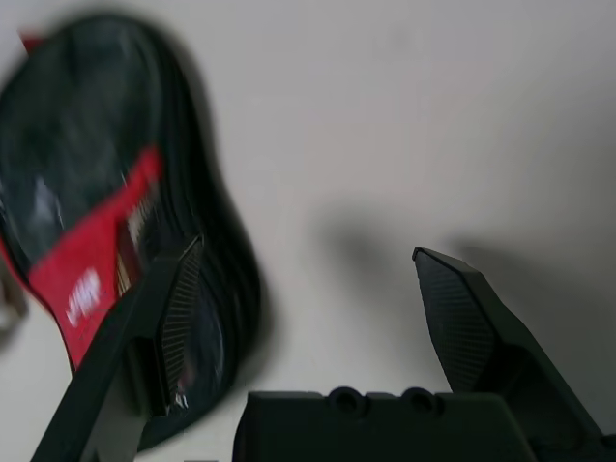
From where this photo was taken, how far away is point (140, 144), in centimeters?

The camera is 22.7 centimeters from point (140, 144).

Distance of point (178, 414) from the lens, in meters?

It's about 0.220 meters away.

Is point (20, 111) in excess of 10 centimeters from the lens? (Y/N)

Y.

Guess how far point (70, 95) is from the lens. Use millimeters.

Close to 259 millimeters.

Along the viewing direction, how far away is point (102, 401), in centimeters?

Around 6.4 centimeters.

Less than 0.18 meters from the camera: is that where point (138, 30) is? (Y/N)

N.

